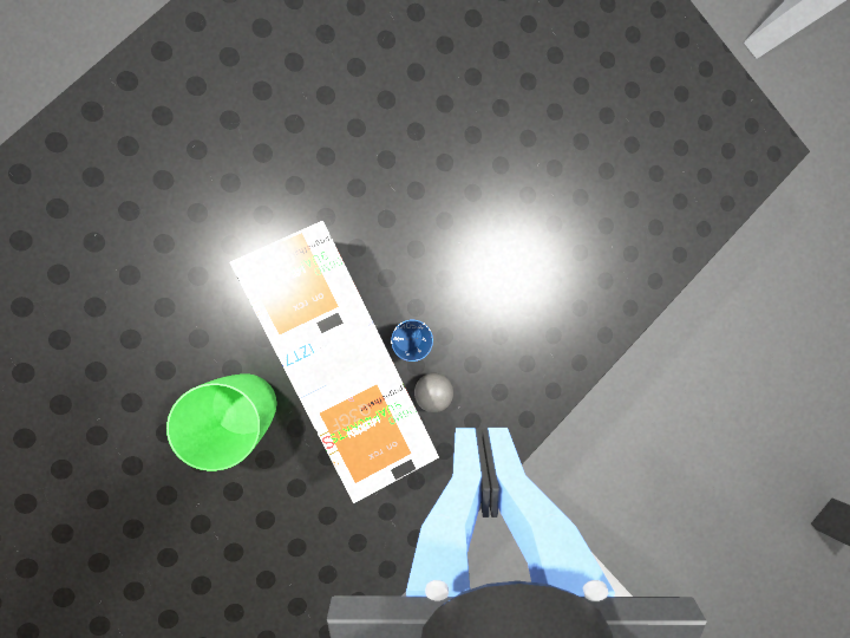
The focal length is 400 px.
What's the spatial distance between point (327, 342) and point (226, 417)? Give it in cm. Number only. 20.2
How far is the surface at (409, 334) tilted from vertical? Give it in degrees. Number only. 90
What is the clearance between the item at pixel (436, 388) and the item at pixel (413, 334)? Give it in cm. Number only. 2.7
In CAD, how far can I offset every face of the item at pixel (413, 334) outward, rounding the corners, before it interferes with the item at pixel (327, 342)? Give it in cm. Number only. 0.7
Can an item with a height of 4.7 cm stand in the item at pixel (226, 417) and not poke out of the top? Yes.
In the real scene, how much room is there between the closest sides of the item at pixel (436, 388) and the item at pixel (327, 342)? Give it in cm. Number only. 0.5
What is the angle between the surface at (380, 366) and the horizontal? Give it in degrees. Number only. 0
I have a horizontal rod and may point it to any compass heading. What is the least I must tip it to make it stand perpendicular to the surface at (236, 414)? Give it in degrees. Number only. 90
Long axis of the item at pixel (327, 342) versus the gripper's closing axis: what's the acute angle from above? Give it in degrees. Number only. 66
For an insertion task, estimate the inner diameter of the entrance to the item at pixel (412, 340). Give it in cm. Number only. 4.6
